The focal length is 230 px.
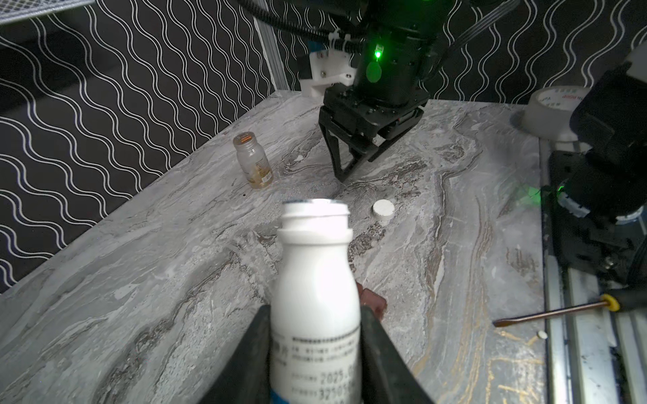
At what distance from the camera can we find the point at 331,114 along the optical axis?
22.5cm

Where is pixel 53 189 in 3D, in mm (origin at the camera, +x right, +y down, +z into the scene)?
(-515, 1, 439)

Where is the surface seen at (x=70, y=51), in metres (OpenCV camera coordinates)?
(-0.466, -0.243, 0.424)

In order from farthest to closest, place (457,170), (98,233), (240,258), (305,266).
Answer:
(98,233) > (457,170) > (240,258) > (305,266)

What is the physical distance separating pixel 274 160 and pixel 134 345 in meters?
0.356

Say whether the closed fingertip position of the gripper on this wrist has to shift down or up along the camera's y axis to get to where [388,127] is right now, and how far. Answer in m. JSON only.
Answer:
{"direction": "up", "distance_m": 0.105}

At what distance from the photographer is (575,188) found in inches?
11.23

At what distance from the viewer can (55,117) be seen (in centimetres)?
42.5

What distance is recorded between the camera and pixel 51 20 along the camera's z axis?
1.310 ft

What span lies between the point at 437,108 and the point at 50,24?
76.4 centimetres

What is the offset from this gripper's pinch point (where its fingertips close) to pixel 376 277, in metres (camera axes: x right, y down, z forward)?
(0.073, 0.052, 0.188)

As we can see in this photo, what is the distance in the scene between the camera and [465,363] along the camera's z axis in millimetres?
211

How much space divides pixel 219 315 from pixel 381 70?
31.7cm

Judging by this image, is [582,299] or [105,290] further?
[105,290]

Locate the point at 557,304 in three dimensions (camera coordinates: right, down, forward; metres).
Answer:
(0.242, 0.109, 0.228)

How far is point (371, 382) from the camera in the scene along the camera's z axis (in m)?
0.071

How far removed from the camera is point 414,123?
249 millimetres

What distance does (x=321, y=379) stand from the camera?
2.71 inches

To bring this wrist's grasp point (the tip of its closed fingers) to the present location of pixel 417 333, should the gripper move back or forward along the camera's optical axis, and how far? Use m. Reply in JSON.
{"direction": "forward", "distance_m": 0.141}

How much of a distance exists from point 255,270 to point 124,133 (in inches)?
17.97

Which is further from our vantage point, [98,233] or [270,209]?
[98,233]

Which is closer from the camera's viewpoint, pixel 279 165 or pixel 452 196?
pixel 452 196

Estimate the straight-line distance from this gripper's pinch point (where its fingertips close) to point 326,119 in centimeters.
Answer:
18.0

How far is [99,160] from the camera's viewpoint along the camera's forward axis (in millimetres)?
487

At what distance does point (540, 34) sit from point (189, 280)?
2.392 feet

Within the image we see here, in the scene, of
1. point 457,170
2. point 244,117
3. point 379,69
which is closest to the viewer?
point 379,69

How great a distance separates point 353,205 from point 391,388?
0.312 meters
